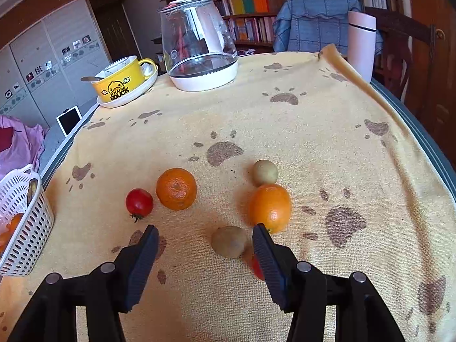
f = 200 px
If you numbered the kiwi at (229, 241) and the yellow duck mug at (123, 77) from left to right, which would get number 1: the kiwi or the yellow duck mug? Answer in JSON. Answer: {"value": "the yellow duck mug"}
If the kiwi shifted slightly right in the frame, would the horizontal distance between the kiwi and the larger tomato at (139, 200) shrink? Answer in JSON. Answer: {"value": "no"}
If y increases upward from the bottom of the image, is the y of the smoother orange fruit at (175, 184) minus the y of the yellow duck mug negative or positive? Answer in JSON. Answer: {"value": "negative"}
